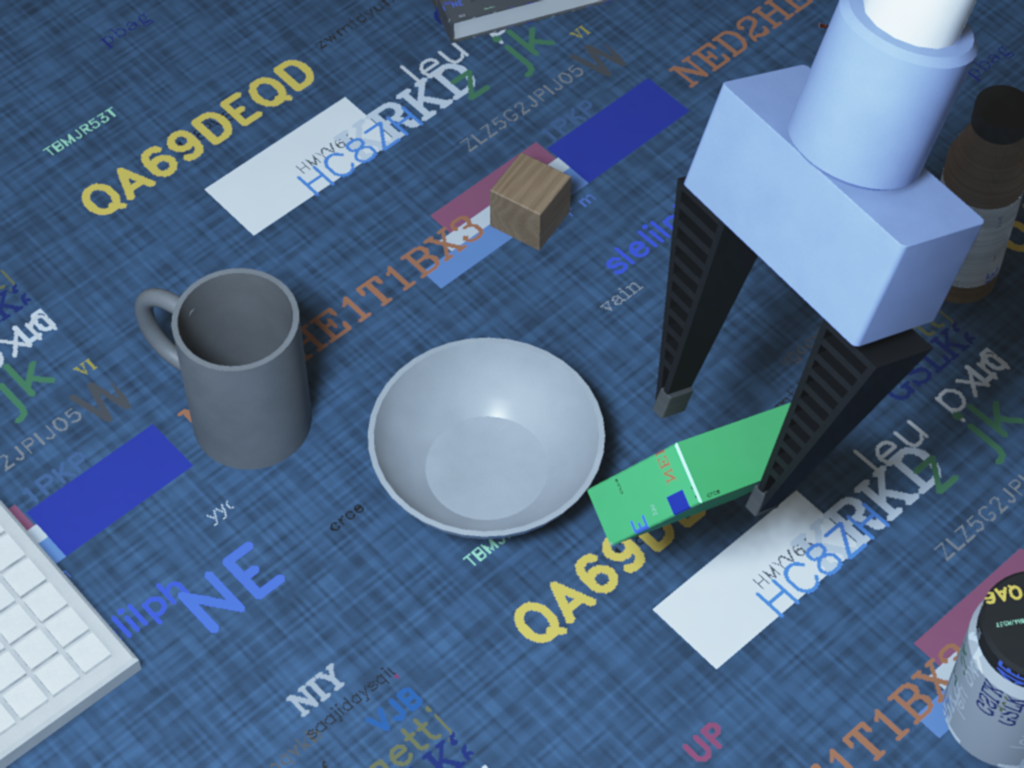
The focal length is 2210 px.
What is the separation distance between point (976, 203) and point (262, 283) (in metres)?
0.382

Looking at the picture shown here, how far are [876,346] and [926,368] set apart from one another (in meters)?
0.301

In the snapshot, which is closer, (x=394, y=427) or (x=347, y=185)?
(x=394, y=427)

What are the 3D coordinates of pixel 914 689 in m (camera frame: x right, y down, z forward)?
(0.203, 0.154, 1.116)

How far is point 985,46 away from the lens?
136.4cm

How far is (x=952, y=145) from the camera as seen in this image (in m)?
1.184

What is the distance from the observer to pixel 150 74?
1.349 meters

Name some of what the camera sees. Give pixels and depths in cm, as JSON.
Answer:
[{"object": "mug", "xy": [236, 333], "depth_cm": 119.0}, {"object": "bottle", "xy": [988, 184], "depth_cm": 116.8}]

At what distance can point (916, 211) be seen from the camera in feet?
2.983

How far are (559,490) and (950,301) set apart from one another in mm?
260

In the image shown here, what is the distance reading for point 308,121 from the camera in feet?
4.356

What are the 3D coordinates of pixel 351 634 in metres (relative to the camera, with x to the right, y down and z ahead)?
(-0.082, 0.128, 1.133)

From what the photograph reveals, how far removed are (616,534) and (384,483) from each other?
0.490ft

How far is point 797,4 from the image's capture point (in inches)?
54.47

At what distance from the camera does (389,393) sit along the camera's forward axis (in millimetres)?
1175

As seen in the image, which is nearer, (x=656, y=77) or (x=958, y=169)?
(x=958, y=169)

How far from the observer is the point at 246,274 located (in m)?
1.147

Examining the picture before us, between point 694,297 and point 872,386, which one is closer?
point 872,386
